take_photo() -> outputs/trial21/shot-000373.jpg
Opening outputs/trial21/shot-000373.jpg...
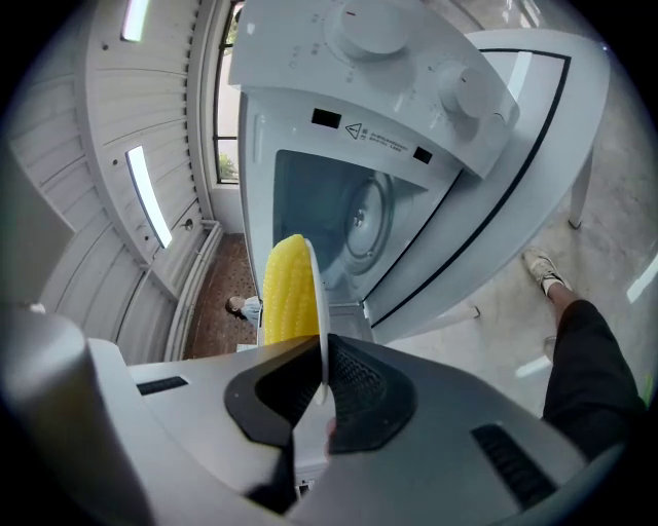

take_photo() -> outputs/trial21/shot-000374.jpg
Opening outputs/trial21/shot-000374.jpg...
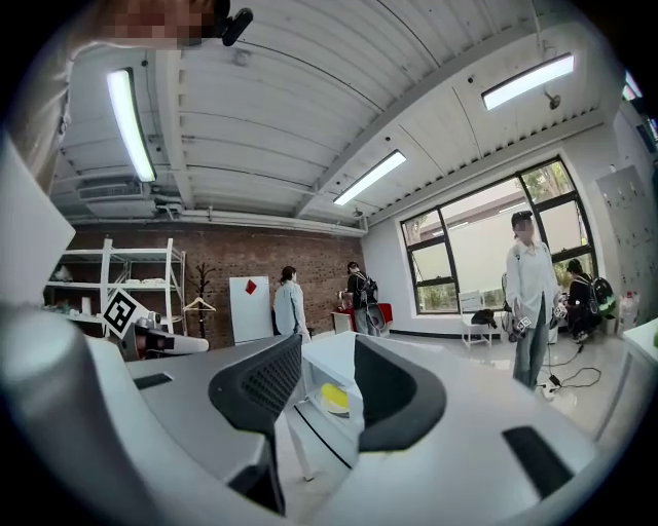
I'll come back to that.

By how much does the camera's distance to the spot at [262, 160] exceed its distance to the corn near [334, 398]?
1288 mm
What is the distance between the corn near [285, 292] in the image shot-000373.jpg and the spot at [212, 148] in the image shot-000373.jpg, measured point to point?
3738 mm
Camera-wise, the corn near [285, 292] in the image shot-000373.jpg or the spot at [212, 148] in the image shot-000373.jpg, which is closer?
The corn near [285, 292] in the image shot-000373.jpg
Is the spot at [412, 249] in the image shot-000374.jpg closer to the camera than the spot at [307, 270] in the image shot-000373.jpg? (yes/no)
No
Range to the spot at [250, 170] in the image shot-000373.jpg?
125 mm
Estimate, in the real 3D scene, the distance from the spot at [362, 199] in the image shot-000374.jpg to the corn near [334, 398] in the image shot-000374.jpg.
3216 mm
